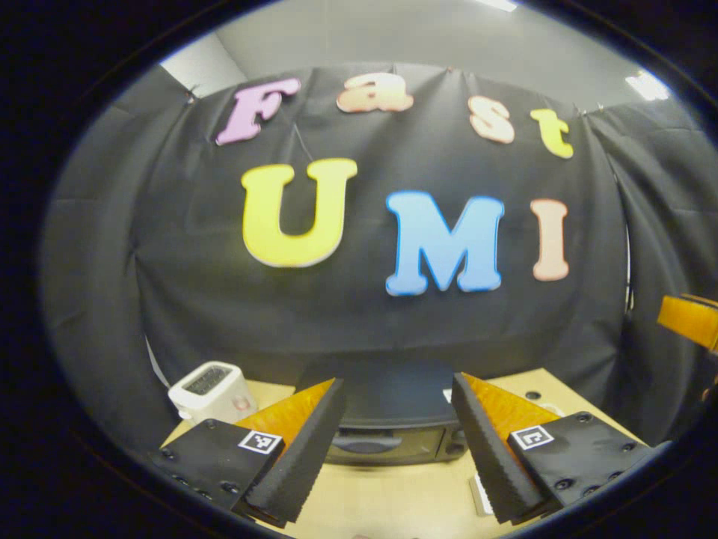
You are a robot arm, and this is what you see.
more remote of the point at (x=208, y=229) and the point at (x=479, y=423): the point at (x=208, y=229)
the point at (x=529, y=236) depth value: 24.9 inches
the point at (x=417, y=237) observed depth: 25.6 inches
the point at (x=479, y=423)–the point at (x=393, y=152) distance: 28.7 inches
the point at (x=529, y=236)–the point at (x=417, y=237) distance: 15.5 inches
the point at (x=265, y=145) depth (from camera): 25.0 inches
